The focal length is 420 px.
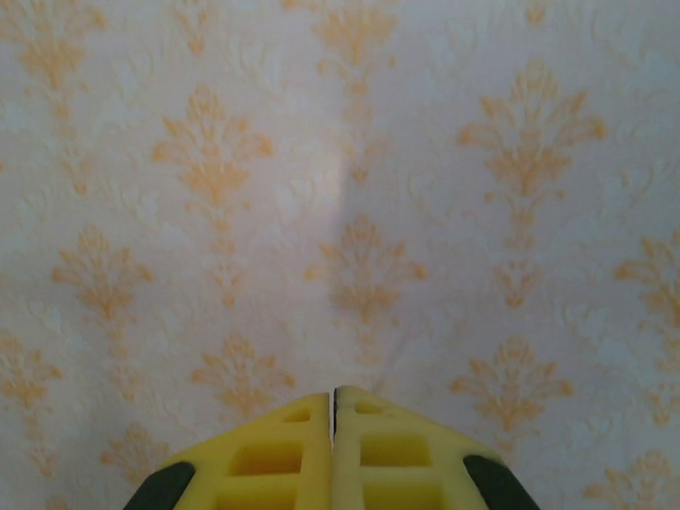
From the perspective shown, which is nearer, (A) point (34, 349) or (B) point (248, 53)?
(B) point (248, 53)

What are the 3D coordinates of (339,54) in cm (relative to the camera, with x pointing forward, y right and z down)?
(17.7, 0.2, -8.6)

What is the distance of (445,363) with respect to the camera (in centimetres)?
21.1

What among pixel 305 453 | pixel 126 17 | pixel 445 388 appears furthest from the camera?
pixel 445 388

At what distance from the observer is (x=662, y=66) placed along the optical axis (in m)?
0.161

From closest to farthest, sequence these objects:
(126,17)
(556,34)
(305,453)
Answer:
1. (305,453)
2. (556,34)
3. (126,17)

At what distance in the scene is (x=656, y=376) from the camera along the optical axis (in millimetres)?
197

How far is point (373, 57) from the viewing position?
0.175 metres

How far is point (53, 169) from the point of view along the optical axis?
211 millimetres

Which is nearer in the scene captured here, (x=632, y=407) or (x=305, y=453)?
(x=305, y=453)

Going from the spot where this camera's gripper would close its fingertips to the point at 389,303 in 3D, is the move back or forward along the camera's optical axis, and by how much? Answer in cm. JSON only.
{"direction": "forward", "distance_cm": 11.3}

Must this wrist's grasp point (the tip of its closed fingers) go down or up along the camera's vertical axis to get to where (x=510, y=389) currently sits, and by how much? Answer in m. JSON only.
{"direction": "down", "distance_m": 0.033}

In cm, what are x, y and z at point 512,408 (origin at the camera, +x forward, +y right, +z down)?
(21.3, 9.1, 7.8)

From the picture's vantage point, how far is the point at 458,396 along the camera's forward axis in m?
0.215

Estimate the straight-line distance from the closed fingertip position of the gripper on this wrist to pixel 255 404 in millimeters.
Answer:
156

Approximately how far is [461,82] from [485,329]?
114 millimetres

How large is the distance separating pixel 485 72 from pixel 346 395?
0.147 meters

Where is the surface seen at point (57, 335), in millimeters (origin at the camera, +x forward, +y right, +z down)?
(240, -161, 46)

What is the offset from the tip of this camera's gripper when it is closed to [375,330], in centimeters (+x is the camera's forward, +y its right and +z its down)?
(11.8, 1.9, 0.3)

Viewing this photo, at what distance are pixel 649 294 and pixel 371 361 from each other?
0.132 metres

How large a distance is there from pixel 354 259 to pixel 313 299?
3.0 centimetres

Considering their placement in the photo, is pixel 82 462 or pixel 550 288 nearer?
pixel 550 288

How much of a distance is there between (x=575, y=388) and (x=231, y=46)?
229 millimetres

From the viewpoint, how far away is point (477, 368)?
20.9cm

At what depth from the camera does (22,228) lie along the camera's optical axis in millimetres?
224

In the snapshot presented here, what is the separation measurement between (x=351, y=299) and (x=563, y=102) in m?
0.126

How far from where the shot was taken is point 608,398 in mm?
204
